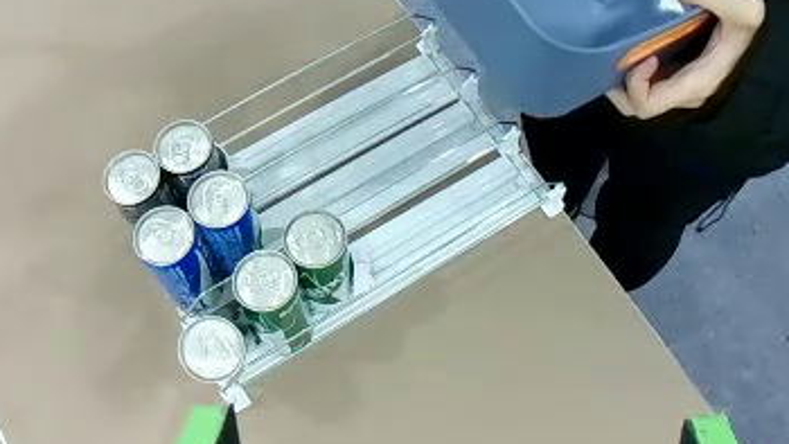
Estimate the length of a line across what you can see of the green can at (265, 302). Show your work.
True size ~ 4.8 cm
Opposite edges: (242, 308), (301, 294)
Apparent size = sqrt((301 - 242)**2 + (308 - 294)**2) = 61 px
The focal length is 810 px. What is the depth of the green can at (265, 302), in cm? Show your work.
Distance from the camera = focal length * true size / apparent size = 810 * 4.8 / 61 = 63.7 cm
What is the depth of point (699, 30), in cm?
56.5
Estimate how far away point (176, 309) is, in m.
0.750
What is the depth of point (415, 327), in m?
0.757
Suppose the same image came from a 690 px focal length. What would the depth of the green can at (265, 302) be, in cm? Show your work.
Distance from the camera = focal length * true size / apparent size = 690 * 4.8 / 61 = 54.3 cm
